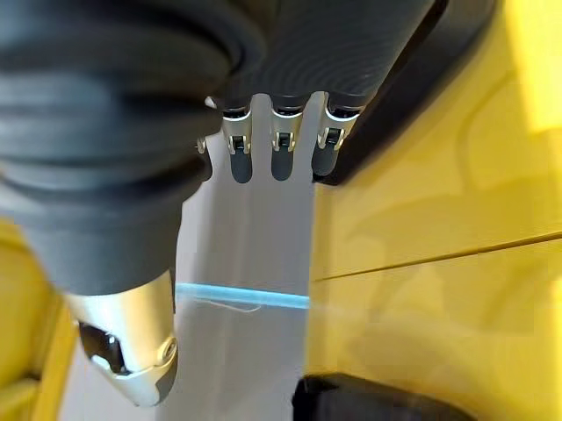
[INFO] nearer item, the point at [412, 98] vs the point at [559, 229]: the point at [559, 229]
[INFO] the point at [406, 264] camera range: 9.8 inches
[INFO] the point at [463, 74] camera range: 8.6 inches
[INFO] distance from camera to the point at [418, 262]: 9.2 inches
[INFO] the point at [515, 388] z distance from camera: 5.8 inches
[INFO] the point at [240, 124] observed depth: 6.0 inches
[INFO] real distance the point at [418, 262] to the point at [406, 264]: 0.6 inches
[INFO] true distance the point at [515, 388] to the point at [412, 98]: 9.1 inches
